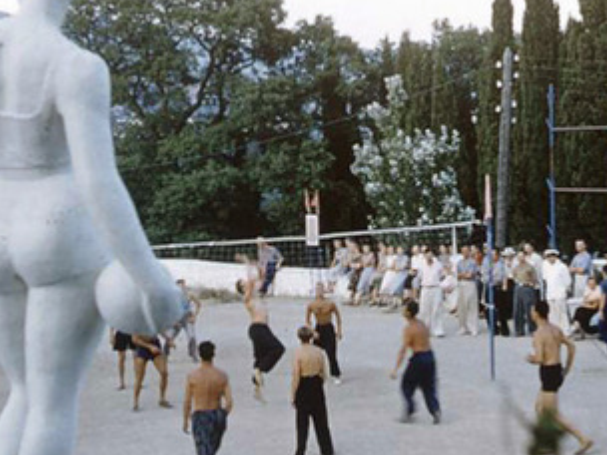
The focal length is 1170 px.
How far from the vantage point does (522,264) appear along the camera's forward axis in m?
20.8

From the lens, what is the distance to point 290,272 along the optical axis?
3245 cm

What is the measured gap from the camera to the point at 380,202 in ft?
127

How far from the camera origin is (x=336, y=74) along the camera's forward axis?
4268cm

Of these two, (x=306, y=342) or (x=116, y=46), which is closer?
(x=306, y=342)

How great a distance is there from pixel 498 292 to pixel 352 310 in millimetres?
5697

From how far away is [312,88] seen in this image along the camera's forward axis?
136ft

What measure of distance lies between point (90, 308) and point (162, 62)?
3672cm

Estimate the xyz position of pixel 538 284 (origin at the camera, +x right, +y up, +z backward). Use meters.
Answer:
(4.19, -1.01, -21.02)

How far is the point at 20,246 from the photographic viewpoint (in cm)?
397

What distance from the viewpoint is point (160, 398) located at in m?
15.6

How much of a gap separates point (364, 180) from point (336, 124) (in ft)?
16.5

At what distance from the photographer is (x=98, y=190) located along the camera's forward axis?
377 cm

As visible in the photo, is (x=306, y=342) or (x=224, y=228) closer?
(x=306, y=342)

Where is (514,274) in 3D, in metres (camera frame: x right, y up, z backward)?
(3.76, -0.83, -21.02)

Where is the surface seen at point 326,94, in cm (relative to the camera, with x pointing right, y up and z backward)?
(84, 491, -4292)

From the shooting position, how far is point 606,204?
3429 cm

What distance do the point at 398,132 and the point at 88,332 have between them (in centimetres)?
3454

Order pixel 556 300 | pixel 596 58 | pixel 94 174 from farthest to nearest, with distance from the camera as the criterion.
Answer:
1. pixel 596 58
2. pixel 556 300
3. pixel 94 174

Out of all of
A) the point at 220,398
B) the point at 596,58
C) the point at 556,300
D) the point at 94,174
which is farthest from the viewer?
the point at 596,58

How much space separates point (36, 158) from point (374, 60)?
44287 mm

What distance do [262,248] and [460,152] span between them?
38.5 ft

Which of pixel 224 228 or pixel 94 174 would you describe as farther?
pixel 224 228
